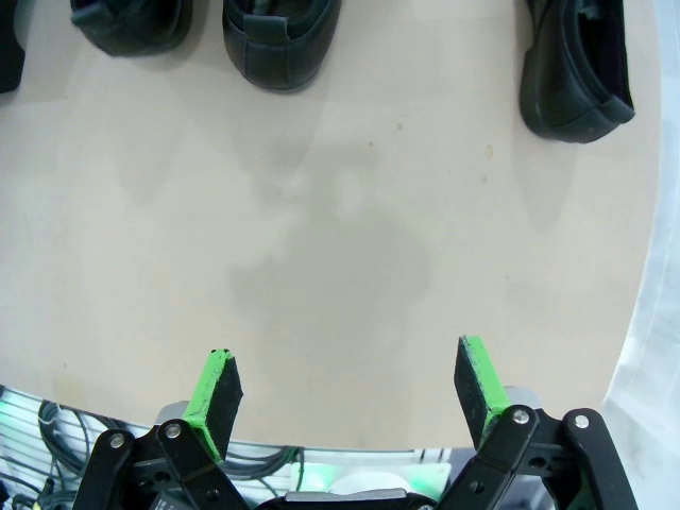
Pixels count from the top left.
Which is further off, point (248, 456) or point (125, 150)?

point (248, 456)

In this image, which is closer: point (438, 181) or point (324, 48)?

The closer one is point (324, 48).

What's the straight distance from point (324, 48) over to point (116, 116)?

Roughly 178 mm.

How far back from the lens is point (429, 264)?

Close to 307 mm.

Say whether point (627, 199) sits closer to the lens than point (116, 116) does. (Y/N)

N

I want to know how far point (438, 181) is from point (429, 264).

67 mm or so.

